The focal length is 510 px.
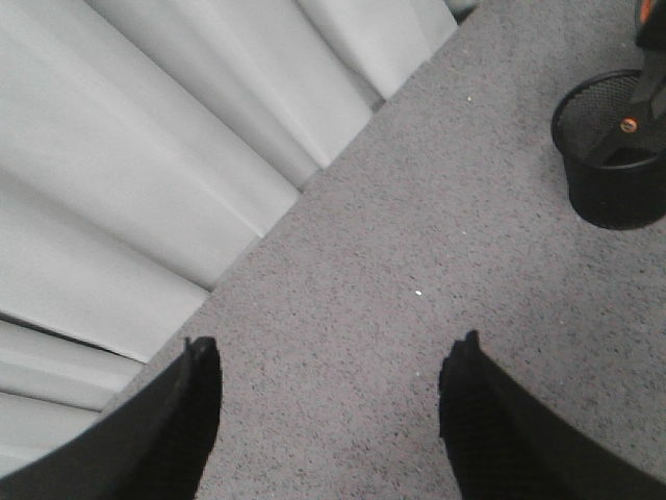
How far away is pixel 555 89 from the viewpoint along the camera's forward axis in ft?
1.711

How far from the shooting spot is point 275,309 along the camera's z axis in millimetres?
541

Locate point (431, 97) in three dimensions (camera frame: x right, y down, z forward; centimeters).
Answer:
(11.2, -15.1, 59.0)

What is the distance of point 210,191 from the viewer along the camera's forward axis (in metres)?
0.502

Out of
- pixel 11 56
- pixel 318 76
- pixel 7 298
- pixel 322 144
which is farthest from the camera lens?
pixel 322 144

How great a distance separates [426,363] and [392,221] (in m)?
0.152

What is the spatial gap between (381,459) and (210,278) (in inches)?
11.33

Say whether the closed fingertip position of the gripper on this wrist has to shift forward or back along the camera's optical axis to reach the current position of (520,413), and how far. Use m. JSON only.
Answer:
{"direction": "back", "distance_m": 0.033}

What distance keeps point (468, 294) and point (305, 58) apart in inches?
11.00

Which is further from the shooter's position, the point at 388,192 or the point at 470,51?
the point at 470,51

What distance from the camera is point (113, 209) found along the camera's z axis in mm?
489

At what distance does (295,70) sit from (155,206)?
0.192m

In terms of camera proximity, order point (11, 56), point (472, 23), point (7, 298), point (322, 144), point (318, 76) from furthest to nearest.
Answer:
point (472, 23) > point (322, 144) > point (318, 76) > point (7, 298) > point (11, 56)

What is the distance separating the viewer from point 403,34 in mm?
570

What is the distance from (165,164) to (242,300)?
0.176 meters

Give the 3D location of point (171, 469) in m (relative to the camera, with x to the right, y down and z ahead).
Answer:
(-0.025, 0.037, 0.080)

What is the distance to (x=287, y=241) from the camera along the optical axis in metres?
0.580

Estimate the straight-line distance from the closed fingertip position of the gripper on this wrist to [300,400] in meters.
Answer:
0.384

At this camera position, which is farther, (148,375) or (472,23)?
(472,23)

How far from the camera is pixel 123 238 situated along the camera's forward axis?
1.683ft

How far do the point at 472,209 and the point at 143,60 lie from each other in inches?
12.61

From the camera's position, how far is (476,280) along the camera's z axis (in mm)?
458

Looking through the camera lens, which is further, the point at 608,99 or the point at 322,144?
the point at 322,144

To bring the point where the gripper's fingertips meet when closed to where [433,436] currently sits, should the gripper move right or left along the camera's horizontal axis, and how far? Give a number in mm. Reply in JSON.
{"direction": "right", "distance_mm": 80}

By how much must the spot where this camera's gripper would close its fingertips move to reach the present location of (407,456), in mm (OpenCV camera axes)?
(59, 148, 296)

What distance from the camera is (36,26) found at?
0.354 metres

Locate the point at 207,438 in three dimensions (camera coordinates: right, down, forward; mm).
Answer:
(-24, 40, 100)
